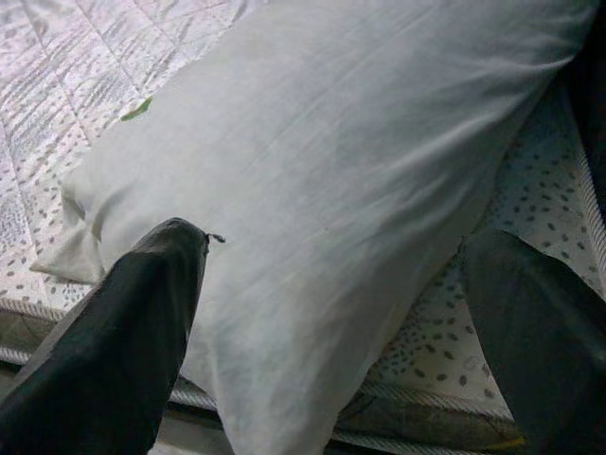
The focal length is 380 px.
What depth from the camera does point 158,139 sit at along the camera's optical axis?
0.305 metres

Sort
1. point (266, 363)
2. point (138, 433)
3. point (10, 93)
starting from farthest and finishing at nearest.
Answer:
1. point (10, 93)
2. point (266, 363)
3. point (138, 433)

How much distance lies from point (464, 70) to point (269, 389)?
27.9 cm

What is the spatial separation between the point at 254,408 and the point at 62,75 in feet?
2.171

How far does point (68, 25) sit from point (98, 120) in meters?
0.338

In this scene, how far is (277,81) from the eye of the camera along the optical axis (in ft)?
0.972

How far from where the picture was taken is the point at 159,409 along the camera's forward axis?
73mm

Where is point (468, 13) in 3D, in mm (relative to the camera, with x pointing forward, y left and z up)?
(332, -142, 184)

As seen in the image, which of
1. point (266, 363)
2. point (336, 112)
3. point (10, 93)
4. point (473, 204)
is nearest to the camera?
point (266, 363)

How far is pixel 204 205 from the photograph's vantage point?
26.3 centimetres

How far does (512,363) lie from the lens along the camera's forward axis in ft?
0.260

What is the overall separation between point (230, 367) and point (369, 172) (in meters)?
0.154

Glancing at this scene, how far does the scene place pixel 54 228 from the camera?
0.449 m

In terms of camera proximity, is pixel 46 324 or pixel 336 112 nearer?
pixel 336 112

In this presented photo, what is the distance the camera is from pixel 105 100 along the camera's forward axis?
1.923 ft

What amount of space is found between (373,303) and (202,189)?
14.0 centimetres

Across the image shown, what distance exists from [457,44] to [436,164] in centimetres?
11.8

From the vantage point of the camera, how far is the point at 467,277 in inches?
3.91

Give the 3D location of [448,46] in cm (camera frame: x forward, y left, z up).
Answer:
(31.1, -11.7, 14.5)

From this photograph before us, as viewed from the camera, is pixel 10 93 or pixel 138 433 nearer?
pixel 138 433

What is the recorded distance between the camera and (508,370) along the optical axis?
81 mm

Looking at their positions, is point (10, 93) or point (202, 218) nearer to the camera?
point (202, 218)

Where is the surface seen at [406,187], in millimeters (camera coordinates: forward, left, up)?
(259, -69, 26)
